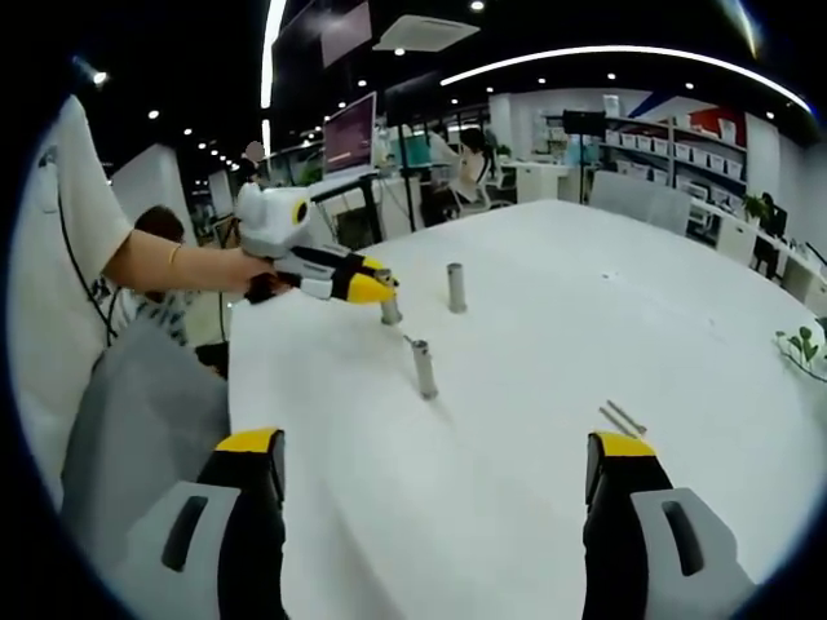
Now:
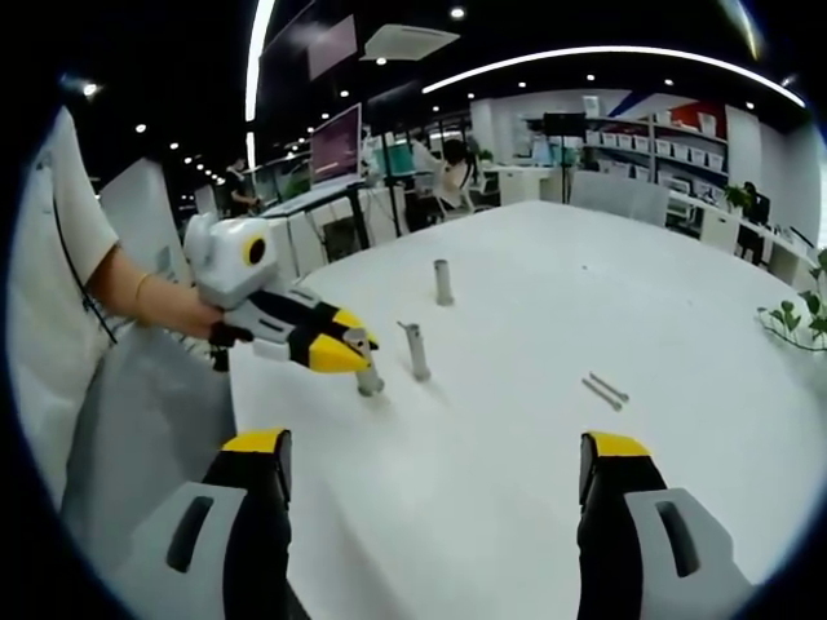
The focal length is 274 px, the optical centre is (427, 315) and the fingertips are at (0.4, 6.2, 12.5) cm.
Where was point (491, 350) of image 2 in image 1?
[504, 367]
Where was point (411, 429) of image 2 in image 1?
[416, 440]
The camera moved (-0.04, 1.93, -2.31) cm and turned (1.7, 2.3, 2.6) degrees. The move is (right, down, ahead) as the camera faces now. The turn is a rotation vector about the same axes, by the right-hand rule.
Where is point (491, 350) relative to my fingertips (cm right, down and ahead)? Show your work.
Match in image 1: (504, 367)
Lens distortion: small
Without the rotation = (504, 367) rotated by (-1.7, -2.3, -2.6) degrees = (495, 372)
Shift in y = 372 - 350 = 22 px
Pixels from centre = 372 - 315 = 57 px
Depth = (focal length × move down - pixels from centre × move ahead) / shift = (274 × 1.93 - 57 × (-2.31)) / 22 = (528.82 - (-131.67)) / 22 = 660.49 / 22 = 30.0 cm
Right of the camera ≈ 7.2 cm
Down from the camera ≈ 4.0 cm
From the fingertips = (right, down, depth) - fingertips = (7.2, 4.0, 30.0) - (0.4, 6.2, 12.5) = (6.8, -2.2, 17.5) cm
Between the fingers? no
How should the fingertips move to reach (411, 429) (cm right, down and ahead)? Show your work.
Match in image 1: (416, 440)
Lens distortion: too large to triangulate
Depth ≈ 22.6 cm
Right of the camera ≈ -1.4 cm
Down from the camera ≈ 10.0 cm
From the fingertips = (right, down, depth) - fingertips = (-1.4, 10.0, 22.6) - (0.4, 6.2, 12.5) = (-1.8, 3.8, 10.1) cm
Between the fingers? no
